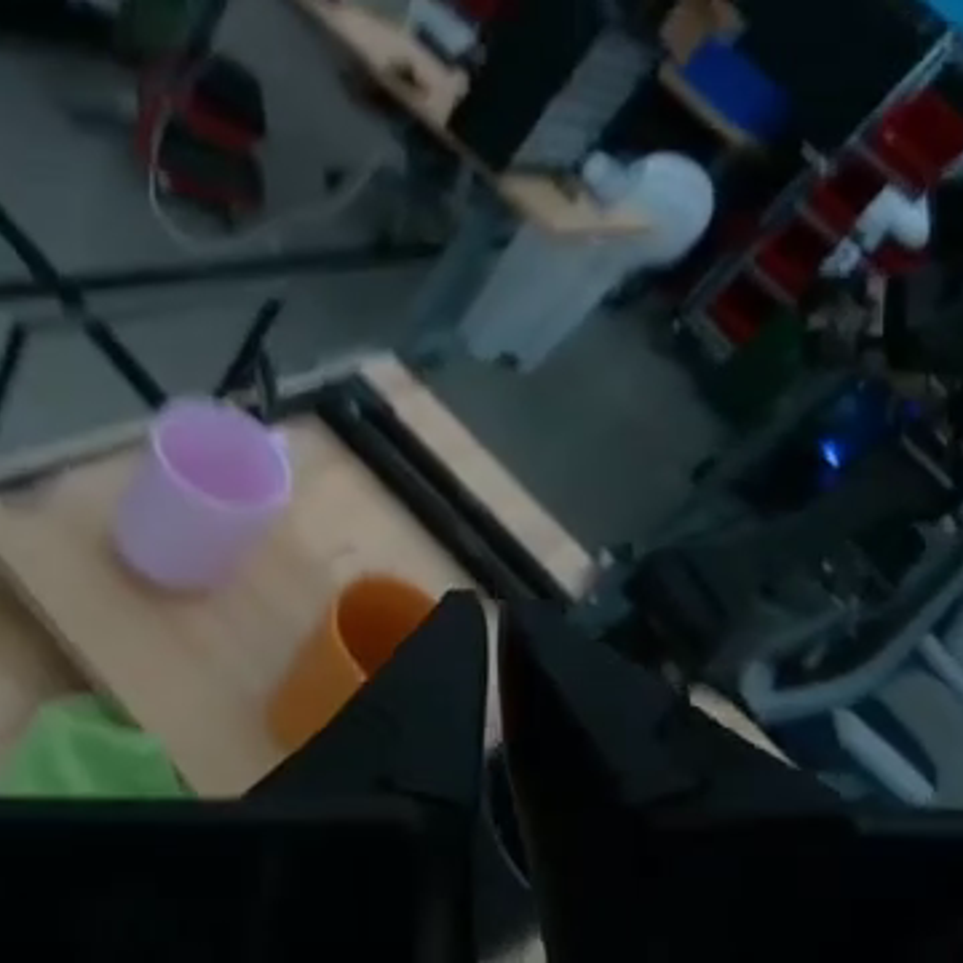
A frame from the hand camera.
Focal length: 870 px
the orange mug at pixel (378, 605) camera distance	514 mm.
estimated width of the pale purple mug at pixel (226, 469)	82 mm.
the pale purple mug at pixel (226, 469) measured length	115 mm.
